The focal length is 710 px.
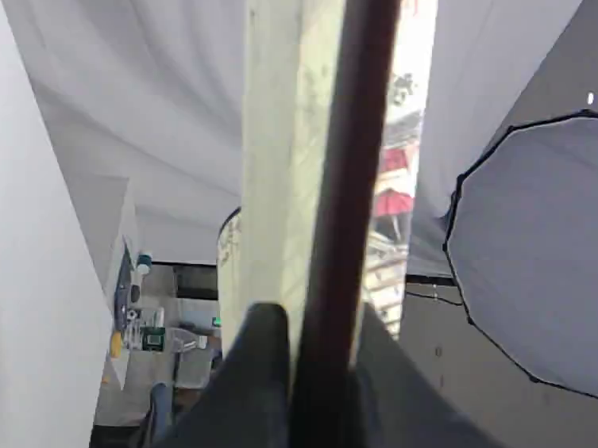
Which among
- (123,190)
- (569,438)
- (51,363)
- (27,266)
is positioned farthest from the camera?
(569,438)

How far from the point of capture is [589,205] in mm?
2277

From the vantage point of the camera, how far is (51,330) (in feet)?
1.970

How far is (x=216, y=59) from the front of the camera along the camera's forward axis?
166.0 cm

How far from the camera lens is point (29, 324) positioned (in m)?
0.539

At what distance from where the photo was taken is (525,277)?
226.2 centimetres

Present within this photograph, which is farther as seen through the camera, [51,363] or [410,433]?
[51,363]

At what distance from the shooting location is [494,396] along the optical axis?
16.865 feet

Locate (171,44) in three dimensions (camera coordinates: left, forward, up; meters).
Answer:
(0.289, 1.605, 0.409)

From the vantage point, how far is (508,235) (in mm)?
2284

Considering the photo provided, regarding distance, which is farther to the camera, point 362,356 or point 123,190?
point 123,190

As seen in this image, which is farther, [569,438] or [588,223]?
[569,438]

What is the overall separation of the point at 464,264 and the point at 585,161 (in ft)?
1.678

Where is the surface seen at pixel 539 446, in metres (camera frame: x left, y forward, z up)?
(-1.623, 4.948, -1.500)

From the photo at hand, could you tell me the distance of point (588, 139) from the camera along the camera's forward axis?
2.306m

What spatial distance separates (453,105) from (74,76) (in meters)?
0.941

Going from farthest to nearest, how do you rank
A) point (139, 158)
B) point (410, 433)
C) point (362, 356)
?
point (139, 158)
point (362, 356)
point (410, 433)

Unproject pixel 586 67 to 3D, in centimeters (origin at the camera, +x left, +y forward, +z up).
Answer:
(-94.1, 233.4, 51.6)

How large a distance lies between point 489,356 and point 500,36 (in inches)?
155.75

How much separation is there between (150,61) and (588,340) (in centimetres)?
154.2

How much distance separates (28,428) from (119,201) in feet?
3.858

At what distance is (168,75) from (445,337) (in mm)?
4167

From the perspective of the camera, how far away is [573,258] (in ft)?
7.406
